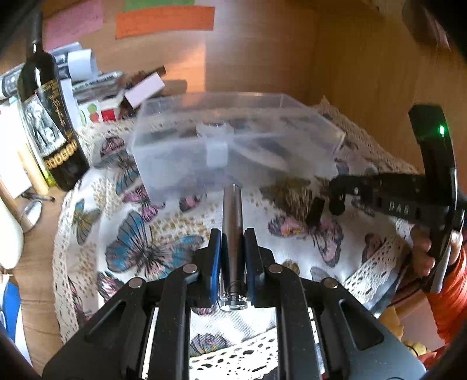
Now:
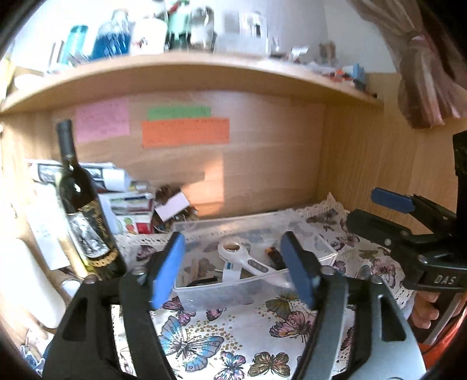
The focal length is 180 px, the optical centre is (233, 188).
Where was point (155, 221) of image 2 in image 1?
[124, 110]
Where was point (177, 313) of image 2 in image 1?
[140, 206]
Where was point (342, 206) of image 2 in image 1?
[338, 110]
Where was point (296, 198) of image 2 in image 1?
hidden
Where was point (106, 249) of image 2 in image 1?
[63, 140]
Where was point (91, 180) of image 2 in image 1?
[53, 62]
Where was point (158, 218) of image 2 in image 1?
[128, 105]
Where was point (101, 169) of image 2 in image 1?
[67, 53]
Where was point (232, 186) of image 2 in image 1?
[215, 75]
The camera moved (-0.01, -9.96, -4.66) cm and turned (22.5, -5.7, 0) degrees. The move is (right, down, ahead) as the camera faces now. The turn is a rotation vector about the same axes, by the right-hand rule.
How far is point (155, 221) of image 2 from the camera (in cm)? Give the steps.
Same point in image 1: (124, 110)
Lens distortion: too large to triangulate
Depth ~ 35.7 cm
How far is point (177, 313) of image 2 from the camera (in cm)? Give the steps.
Same point in image 1: (140, 206)
Lens distortion: too large to triangulate
Depth ~ 21.3 cm
